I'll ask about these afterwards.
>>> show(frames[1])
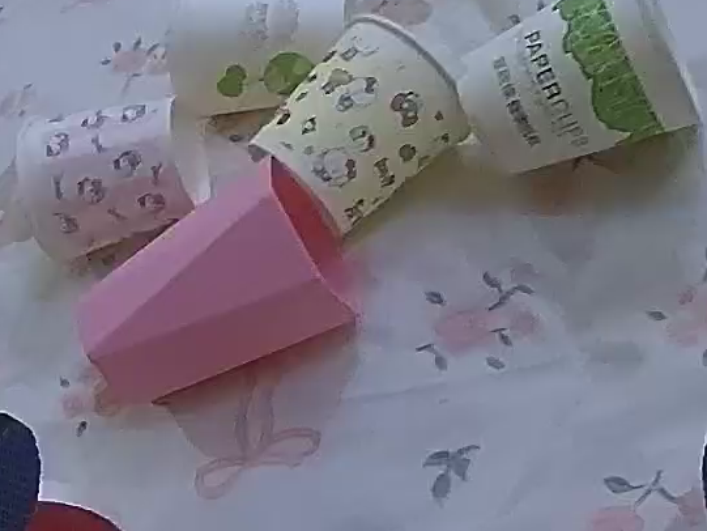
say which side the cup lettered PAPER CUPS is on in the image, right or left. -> right
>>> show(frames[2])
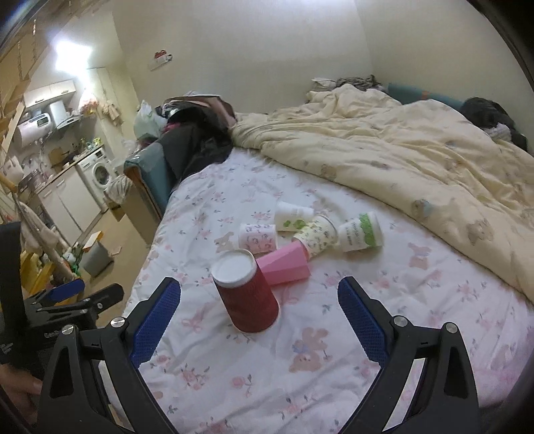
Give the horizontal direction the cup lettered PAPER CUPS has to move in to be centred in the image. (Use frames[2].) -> left
